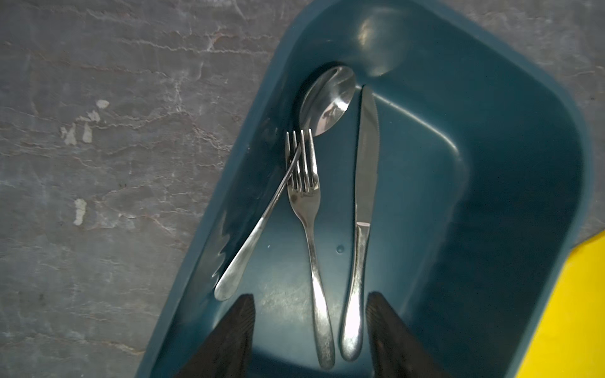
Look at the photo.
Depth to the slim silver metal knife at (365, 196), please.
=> Roughly 16.1 cm.
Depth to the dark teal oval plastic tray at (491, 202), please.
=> Roughly 14.4 cm.
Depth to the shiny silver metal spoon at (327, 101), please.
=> Roughly 13.3 cm.
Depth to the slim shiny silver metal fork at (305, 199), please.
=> Roughly 15.4 cm.
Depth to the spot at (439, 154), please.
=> Roughly 16.5 cm.
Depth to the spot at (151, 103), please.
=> Roughly 14.4 cm.
